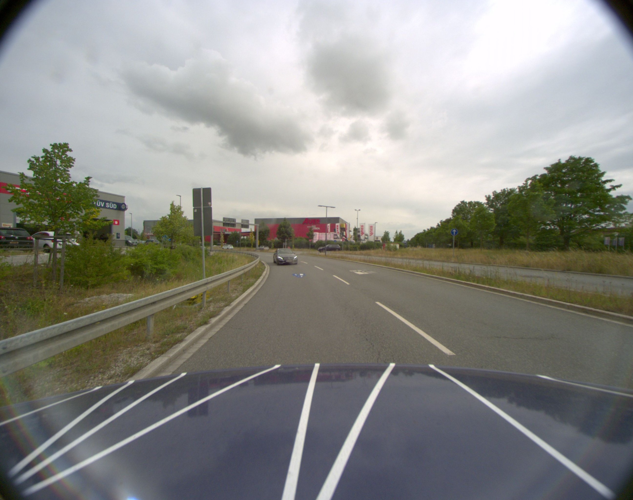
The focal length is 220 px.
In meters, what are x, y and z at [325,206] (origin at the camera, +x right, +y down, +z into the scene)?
(1.03, -6.17, 30.16)

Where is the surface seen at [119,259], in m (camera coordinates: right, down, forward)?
(-8.48, 0.31, 9.50)

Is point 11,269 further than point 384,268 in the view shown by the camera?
No

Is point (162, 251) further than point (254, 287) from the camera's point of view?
Yes

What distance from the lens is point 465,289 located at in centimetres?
773

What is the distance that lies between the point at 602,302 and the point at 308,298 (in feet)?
23.4

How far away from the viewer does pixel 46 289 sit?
784 cm

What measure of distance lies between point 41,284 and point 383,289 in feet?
41.4

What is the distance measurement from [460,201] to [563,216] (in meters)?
36.1

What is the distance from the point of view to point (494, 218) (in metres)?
39.9

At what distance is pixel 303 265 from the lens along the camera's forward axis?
784 inches

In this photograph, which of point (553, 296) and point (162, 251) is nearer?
point (553, 296)

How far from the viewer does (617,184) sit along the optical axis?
2351 centimetres

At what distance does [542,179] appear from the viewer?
86.2 feet

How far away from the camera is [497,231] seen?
4124cm

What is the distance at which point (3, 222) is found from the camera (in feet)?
69.1

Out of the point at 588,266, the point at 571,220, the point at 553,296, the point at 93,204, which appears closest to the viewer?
the point at 553,296

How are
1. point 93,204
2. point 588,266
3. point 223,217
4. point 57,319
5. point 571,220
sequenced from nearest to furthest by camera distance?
point 57,319 → point 93,204 → point 588,266 → point 571,220 → point 223,217

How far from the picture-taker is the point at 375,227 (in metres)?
58.2

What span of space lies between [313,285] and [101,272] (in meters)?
8.66

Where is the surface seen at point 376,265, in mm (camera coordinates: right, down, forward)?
(4240, 961, 16073)

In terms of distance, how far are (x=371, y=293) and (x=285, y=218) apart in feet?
217

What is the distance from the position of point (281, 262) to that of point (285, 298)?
11852mm
